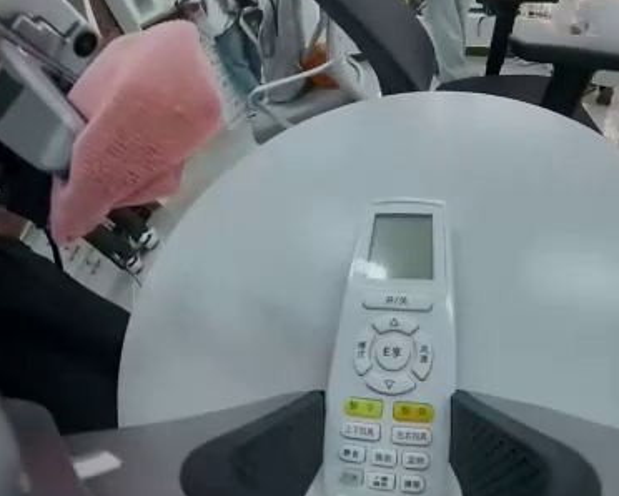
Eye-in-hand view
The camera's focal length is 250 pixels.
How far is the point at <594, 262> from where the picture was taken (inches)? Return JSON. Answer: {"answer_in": 3.5}
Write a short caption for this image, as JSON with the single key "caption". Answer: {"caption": "A gripper reaches around a white remote control on a round white table"}
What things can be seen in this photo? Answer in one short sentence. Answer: A white remote control, a round white table, a pink cloth, black chair parts, dark gripper fingers and a cluttered background are in view.
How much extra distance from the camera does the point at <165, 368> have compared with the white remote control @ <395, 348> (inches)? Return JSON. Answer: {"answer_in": 4.0}
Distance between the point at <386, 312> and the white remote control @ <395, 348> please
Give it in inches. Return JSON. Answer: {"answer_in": 0.6}
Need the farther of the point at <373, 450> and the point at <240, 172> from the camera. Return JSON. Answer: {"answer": "point at <240, 172>"}
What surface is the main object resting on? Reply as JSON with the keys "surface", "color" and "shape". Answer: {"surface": "tabletop", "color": "white", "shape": "round"}
